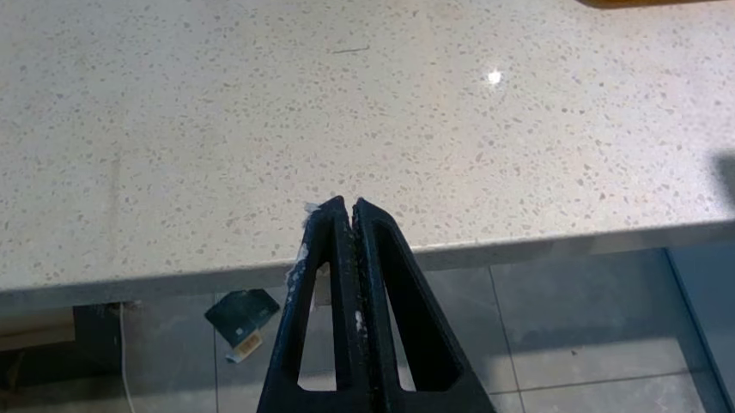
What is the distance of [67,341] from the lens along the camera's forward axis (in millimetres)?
826

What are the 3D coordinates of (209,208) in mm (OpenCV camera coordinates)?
(-93, 1, 322)

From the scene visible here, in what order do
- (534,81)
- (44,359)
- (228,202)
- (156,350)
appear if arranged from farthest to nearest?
(156,350)
(44,359)
(534,81)
(228,202)

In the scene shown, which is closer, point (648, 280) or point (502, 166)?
point (502, 166)

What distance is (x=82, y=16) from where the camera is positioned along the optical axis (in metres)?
0.377

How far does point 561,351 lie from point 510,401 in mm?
153

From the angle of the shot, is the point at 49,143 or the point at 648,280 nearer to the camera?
the point at 49,143

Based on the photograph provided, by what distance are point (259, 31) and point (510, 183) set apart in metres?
0.197

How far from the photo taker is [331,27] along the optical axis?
0.398 metres

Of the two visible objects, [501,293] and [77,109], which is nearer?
[77,109]

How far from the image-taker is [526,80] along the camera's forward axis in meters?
0.394

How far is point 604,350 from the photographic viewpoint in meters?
1.164

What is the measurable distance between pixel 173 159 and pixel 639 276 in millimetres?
1163

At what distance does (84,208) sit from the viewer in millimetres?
312

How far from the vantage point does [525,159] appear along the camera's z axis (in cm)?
36.4

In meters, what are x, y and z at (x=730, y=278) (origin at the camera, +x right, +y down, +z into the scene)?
(0.630, 0.129, 1.049)

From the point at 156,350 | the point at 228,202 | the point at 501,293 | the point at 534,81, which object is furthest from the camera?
the point at 501,293

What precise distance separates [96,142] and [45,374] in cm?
82.4

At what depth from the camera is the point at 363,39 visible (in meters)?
0.396

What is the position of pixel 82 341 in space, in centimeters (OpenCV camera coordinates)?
(-47.5, 22.4, 86.8)

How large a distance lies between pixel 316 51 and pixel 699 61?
263 mm

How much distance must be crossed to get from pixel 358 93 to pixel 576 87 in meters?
0.146

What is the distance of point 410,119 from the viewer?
36.8 centimetres
